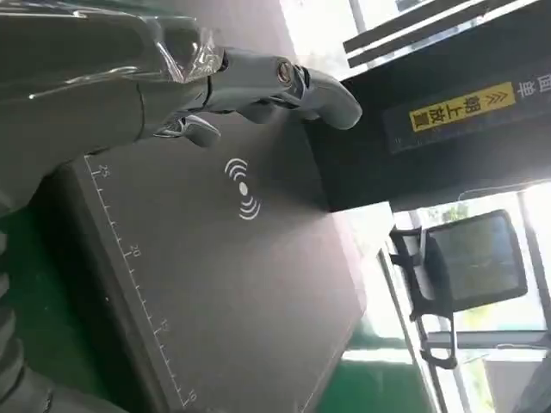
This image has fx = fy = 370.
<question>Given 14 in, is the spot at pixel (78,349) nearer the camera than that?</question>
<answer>yes</answer>
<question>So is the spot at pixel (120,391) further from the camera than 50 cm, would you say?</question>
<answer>no</answer>
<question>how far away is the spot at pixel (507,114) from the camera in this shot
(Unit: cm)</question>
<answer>The spot at pixel (507,114) sits about 35.8 cm away.</answer>
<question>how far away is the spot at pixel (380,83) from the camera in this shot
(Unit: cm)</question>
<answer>Its depth is about 39.0 cm.</answer>
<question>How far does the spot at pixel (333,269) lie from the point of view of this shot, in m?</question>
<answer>Roughly 0.473 m from the viewpoint.</answer>
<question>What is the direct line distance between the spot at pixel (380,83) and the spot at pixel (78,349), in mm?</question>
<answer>It comes to 360 mm.</answer>
